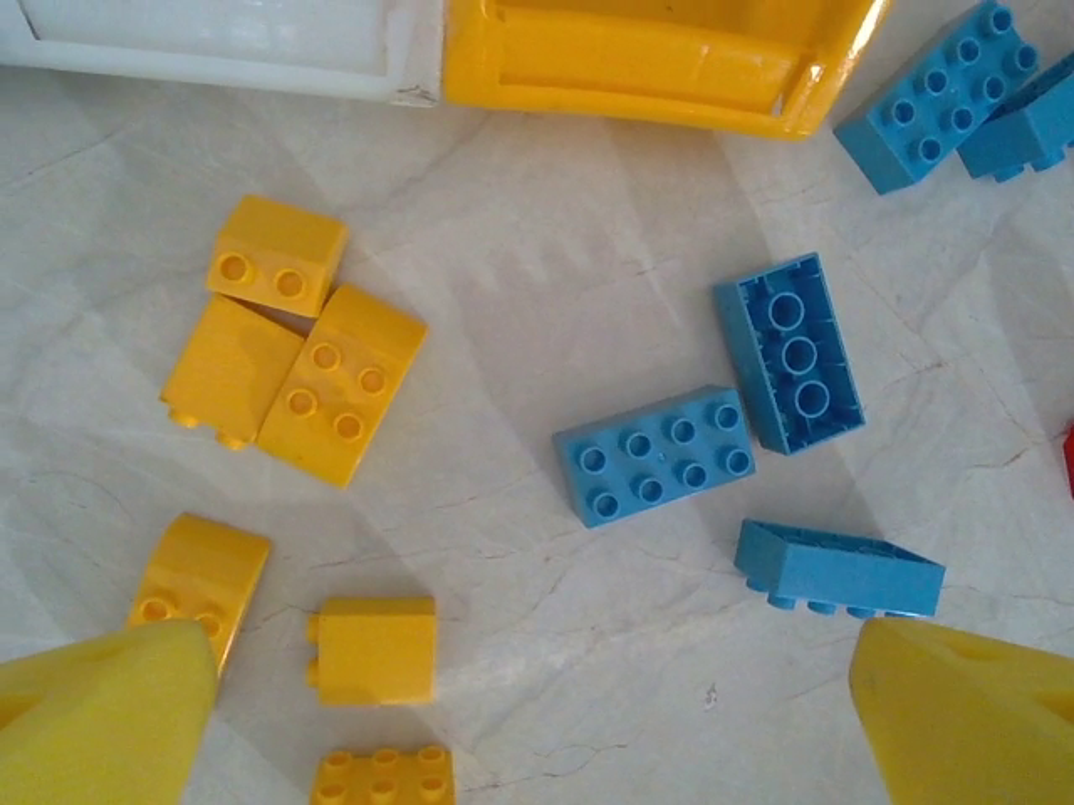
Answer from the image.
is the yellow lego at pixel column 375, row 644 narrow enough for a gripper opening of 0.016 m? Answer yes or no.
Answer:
no
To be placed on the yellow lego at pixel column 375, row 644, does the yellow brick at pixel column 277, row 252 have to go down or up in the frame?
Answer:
down
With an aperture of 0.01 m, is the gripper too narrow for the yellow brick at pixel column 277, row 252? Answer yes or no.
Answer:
yes
